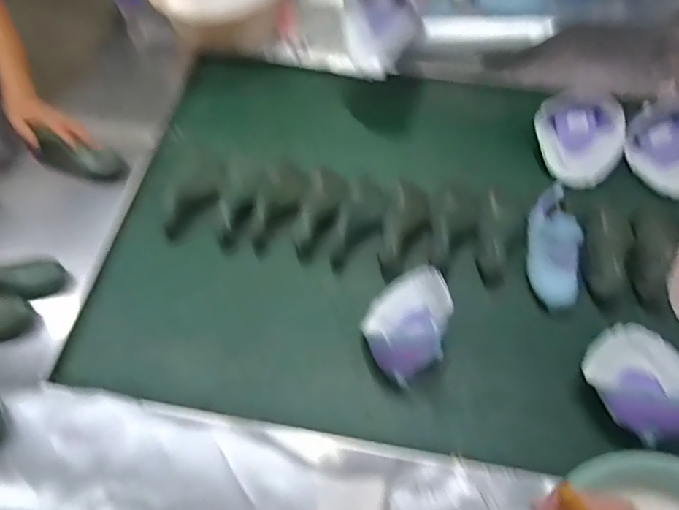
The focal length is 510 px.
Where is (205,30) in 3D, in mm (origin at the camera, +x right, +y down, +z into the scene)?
(-283, -474, 1085)

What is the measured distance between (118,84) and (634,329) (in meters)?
1.049

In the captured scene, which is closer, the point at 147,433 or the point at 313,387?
the point at 147,433

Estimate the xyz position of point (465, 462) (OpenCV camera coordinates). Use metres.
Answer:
(0.182, 0.301, 0.744)

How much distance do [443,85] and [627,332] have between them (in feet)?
1.993

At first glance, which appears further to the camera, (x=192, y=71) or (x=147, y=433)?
(x=192, y=71)

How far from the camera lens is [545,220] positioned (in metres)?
0.885

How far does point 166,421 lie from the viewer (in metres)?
0.759

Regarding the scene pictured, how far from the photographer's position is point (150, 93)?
1.070m

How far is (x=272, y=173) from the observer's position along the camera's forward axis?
97.5 cm

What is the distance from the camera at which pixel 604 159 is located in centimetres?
99.4

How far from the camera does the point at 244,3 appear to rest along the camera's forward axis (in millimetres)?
1065

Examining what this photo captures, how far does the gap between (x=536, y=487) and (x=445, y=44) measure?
0.816 meters

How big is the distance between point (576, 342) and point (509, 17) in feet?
2.478

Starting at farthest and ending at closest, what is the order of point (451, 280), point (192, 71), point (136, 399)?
point (192, 71) > point (451, 280) > point (136, 399)

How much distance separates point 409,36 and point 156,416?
80.1 centimetres

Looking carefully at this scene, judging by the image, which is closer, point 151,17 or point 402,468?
point 402,468

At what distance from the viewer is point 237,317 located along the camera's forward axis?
0.870m

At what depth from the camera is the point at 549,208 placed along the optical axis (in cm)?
88.8

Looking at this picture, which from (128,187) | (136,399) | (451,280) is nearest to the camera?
(136,399)

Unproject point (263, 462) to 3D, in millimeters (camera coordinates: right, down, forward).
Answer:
(-107, 295, 730)

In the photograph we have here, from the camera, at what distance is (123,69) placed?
1.071m

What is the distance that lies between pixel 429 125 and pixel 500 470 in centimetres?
72.0
